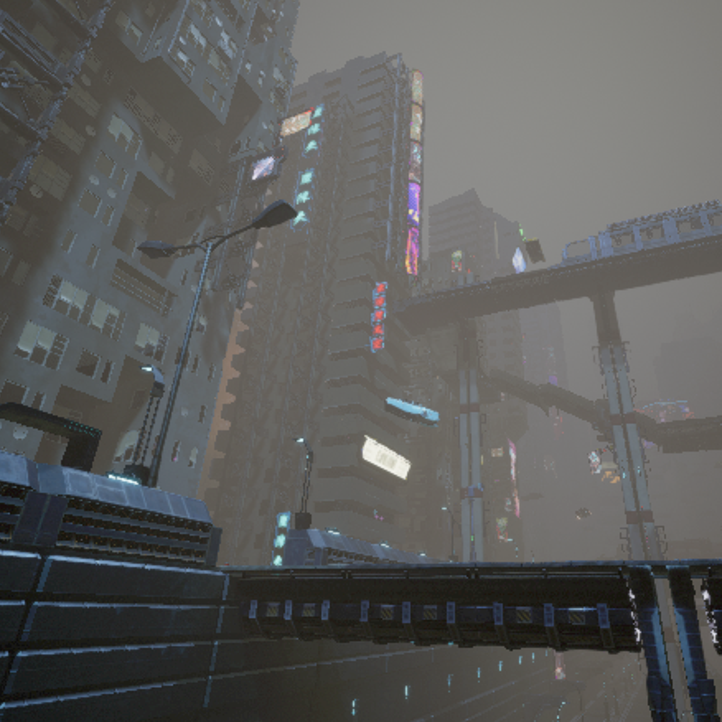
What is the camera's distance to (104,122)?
33827 millimetres

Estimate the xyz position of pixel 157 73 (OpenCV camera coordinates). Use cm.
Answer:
(-1325, -1914, 3561)

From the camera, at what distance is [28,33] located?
2744 cm

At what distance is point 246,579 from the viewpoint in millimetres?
18203

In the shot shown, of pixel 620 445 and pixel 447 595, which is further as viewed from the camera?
pixel 620 445

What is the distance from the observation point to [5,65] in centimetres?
2740

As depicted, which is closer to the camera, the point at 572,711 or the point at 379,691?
the point at 379,691

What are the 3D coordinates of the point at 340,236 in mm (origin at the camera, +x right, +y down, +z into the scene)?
(-2176, -14924, 62343)

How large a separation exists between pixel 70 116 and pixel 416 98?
5667 cm

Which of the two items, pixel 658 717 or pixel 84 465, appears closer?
pixel 658 717

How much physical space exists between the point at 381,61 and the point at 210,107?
44963 millimetres

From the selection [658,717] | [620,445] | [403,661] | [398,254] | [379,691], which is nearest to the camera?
[658,717]

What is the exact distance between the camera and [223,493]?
52608 mm

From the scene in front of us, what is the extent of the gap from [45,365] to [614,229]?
165ft

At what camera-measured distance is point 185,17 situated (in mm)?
37206

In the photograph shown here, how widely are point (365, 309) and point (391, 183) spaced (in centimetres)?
1729

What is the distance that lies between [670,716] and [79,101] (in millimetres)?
39393

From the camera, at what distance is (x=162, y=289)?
36.5m

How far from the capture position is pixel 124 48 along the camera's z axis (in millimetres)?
34231

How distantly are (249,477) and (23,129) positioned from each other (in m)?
36.2

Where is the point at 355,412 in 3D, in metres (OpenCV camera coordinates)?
(-0.31, 5.02, 53.70)

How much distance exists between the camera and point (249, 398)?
59515 mm

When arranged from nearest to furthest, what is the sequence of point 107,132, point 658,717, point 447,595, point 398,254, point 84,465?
point 658,717, point 447,595, point 84,465, point 107,132, point 398,254
